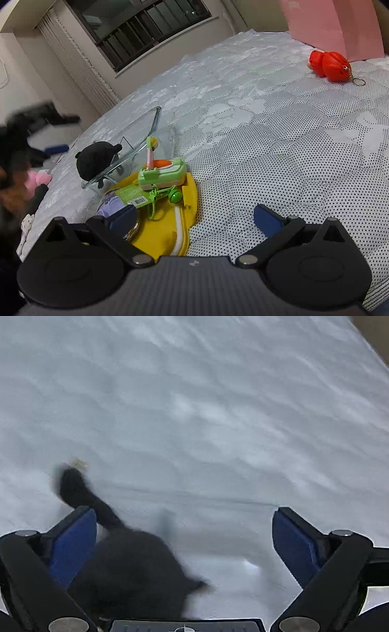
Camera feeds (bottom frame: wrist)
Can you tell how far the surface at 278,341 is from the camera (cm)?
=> Looks like 67 centimetres.
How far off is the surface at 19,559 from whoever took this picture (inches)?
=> It's roughly 3 inches from the lens.
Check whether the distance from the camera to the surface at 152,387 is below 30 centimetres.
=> no
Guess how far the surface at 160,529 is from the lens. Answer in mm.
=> Its depth is about 325 millimetres.
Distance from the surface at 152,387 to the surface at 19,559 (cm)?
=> Approximately 38 centimetres.
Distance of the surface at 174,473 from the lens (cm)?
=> I'd estimate 37 centimetres.
